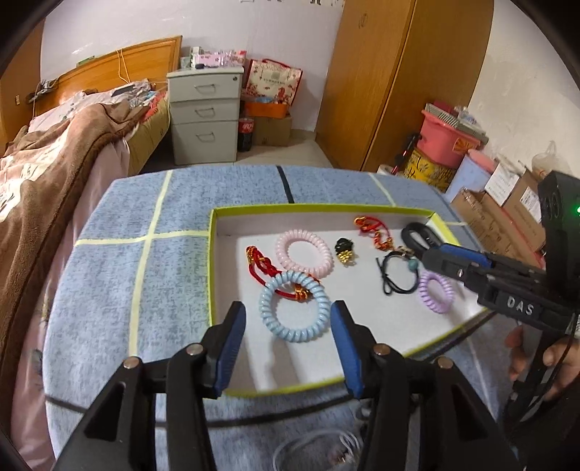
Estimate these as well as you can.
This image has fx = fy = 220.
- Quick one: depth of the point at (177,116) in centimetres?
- 93.5 cm
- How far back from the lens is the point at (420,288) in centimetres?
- 20.1 cm
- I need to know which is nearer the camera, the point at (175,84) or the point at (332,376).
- The point at (332,376)
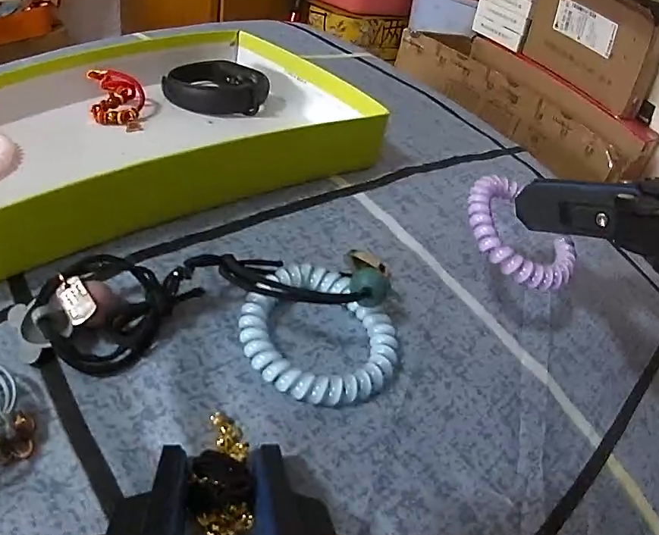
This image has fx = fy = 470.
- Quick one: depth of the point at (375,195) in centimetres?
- 23.0 cm
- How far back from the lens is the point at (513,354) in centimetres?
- 17.5 cm
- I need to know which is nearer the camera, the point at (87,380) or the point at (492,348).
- The point at (87,380)
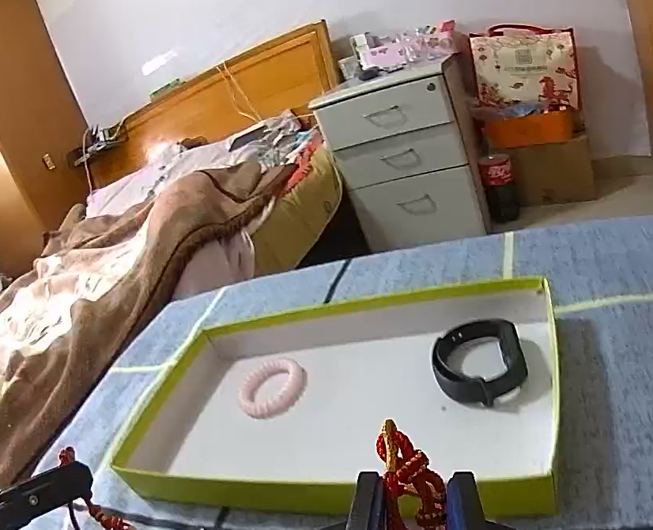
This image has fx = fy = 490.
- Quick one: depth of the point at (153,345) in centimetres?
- 50.3 cm
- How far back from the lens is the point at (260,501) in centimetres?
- 23.7 cm
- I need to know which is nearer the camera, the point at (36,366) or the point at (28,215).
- The point at (36,366)
